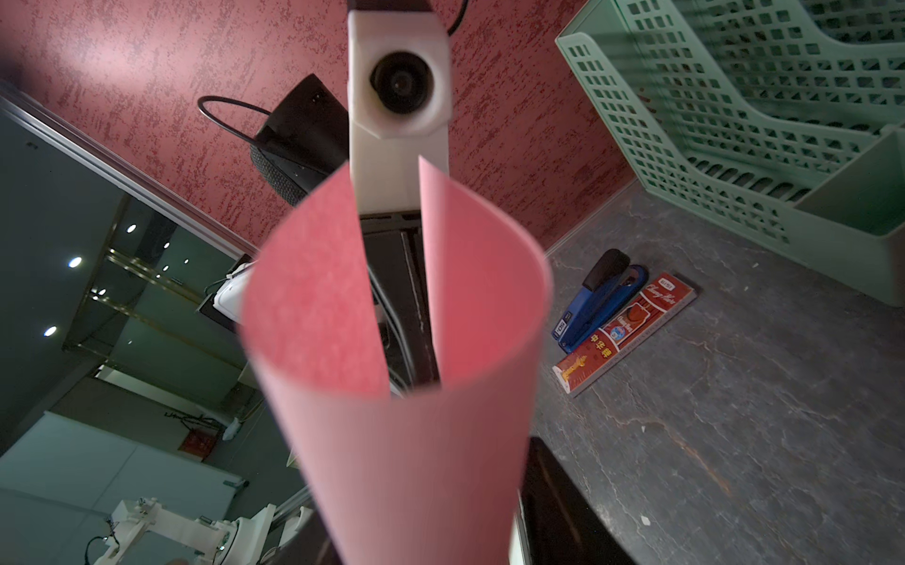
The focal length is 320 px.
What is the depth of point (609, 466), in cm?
35.4
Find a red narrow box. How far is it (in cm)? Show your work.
Location: (667, 295)
Endpoints: (612, 319), (635, 346)
Span in the image = √((635 - 612)² + (346 - 319)²) = 35 px
Real span ≈ 4.3 cm
Depth = focal length × real span / span in the image = 320 × 4.3 / 35 = 39.3 cm
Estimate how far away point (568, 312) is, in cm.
46.3
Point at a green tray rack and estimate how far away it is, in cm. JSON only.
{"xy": [799, 183], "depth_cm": 36.1}
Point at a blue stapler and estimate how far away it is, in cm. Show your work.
Location: (614, 279)
Endpoints: (581, 286), (611, 316)
Span in the image = √((611 - 581)² + (316 - 286)²) = 42 px
Real span ≈ 5.7 cm
Depth = focal length × real span / span in the image = 320 × 5.7 / 42 = 43.4 cm
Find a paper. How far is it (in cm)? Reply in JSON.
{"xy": [391, 519], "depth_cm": 4.4}
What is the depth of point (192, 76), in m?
0.54
